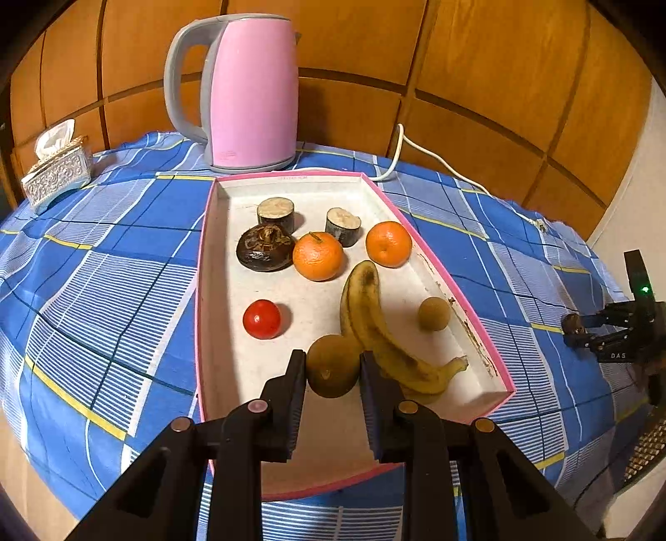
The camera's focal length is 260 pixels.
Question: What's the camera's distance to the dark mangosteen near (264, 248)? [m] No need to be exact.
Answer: 0.19 metres

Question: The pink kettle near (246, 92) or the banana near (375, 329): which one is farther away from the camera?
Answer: the pink kettle

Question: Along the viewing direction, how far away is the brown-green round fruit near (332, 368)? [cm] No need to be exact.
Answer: 11 centimetres

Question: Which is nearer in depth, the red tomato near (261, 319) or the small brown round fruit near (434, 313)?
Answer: the red tomato

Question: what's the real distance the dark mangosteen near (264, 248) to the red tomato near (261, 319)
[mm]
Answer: 65 millimetres

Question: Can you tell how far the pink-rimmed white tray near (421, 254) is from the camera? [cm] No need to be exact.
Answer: 22 centimetres

